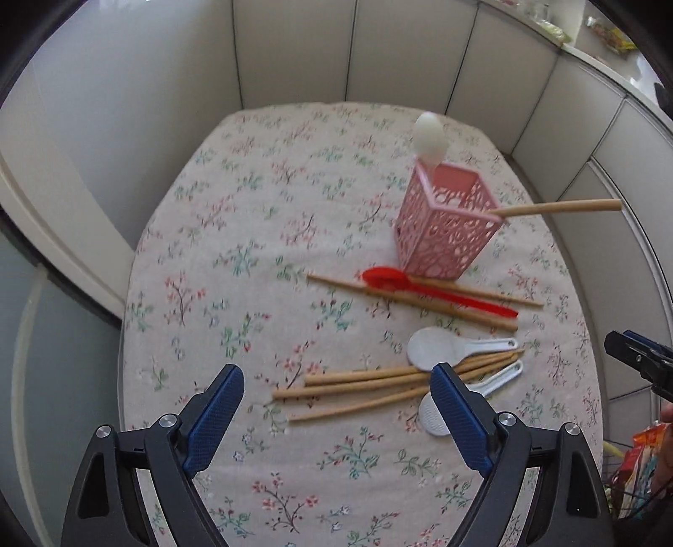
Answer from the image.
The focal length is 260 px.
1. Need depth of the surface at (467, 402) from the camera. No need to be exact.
0.08 metres
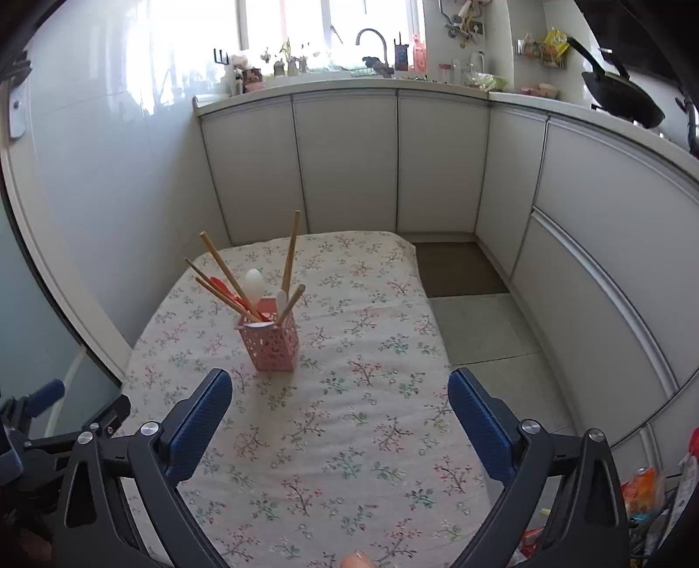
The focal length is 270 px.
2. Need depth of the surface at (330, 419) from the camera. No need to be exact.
0.36 metres
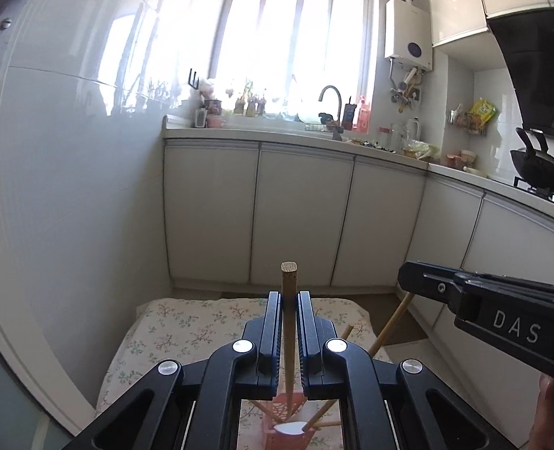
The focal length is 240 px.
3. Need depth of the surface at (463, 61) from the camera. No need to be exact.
0.98 metres
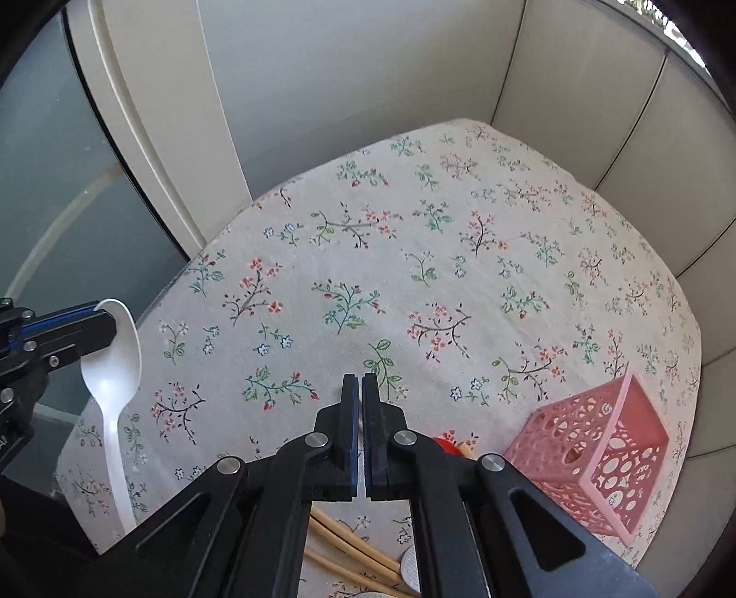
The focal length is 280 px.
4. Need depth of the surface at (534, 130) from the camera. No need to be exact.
0.61 metres
